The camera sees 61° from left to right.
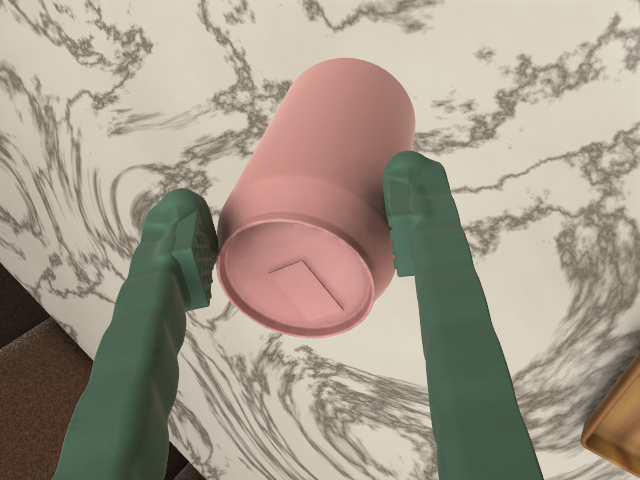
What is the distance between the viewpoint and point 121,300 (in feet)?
0.399

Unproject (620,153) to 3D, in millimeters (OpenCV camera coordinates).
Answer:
(228, -66, 415)

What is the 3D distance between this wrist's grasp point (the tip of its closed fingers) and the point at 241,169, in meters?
0.474

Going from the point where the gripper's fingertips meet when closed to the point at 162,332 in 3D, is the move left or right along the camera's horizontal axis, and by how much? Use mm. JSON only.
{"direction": "left", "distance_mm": 25}

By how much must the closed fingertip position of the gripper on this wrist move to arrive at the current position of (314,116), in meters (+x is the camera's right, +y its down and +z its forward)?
(0.005, -0.034, 0.020)

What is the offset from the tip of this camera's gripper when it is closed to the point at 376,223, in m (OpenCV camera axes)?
(0.024, 0.005, -0.006)

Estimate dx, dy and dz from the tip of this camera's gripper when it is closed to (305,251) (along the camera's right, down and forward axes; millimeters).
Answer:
(2, 13, -7)

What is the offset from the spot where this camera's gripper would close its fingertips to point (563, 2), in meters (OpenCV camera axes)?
(0.180, -0.160, 0.216)

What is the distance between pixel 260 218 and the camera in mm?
159

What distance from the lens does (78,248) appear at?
92.1 centimetres

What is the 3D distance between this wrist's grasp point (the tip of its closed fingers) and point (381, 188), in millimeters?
28

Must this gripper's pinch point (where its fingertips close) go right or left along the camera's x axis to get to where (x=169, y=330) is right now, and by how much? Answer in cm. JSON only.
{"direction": "left", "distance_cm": 2.6}

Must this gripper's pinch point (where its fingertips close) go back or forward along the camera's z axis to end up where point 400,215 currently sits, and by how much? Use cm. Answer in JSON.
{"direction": "back", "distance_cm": 3.8}

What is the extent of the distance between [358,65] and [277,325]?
4.46 inches

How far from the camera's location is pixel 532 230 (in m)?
0.481

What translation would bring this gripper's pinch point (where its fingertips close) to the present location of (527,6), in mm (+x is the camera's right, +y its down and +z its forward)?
(160, -162, 229)

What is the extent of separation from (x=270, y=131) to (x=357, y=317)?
0.075 meters

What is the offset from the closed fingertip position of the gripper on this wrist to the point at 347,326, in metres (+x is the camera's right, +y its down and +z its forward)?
(0.016, 0.038, 0.008)

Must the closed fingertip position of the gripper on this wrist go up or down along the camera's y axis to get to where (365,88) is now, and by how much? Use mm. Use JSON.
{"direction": "up", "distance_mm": 50}

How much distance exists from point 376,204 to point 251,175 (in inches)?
1.60
